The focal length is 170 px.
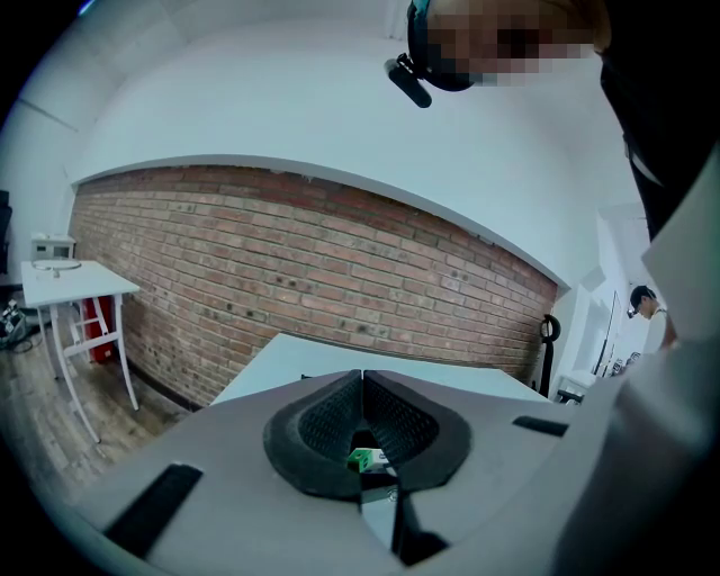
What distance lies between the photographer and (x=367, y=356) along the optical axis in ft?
2.187

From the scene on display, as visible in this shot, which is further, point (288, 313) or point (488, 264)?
point (488, 264)

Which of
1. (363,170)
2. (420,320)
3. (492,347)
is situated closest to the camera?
(363,170)

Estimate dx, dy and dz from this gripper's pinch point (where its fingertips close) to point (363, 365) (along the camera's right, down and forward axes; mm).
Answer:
(6, 229, 473)

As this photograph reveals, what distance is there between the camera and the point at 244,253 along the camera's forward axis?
0.634m

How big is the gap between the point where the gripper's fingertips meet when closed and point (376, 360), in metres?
0.588

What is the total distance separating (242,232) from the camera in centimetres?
62.5

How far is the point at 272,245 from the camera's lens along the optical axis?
648mm

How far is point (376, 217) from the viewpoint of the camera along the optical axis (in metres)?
0.690

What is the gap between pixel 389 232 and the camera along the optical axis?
0.703 meters

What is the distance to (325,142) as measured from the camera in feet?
1.668

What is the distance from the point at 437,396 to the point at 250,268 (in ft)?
2.532

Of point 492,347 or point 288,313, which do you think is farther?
point 492,347

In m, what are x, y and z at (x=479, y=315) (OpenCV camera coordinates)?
(0.647, 0.153, 0.799)

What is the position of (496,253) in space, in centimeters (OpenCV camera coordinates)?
(76.0, -18.7, 78.6)

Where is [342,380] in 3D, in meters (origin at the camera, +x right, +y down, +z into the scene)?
(-0.010, 0.053, 0.088)

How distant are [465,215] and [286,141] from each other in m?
0.760

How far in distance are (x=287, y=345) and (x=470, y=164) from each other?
1.076m

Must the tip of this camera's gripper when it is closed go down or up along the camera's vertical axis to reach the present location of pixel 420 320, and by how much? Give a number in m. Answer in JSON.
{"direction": "down", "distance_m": 0.099}

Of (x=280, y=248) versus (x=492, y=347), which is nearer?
(x=280, y=248)

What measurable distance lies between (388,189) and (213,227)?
77.8 cm

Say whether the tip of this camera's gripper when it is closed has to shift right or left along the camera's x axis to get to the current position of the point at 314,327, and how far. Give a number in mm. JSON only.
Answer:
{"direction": "left", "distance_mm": 201}

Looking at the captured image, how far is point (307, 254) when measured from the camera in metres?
0.669

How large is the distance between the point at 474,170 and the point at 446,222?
0.911 feet

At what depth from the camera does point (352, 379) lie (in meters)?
0.092

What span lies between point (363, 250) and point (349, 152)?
0.385 metres

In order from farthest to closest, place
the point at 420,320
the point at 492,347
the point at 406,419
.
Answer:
1. the point at 492,347
2. the point at 420,320
3. the point at 406,419
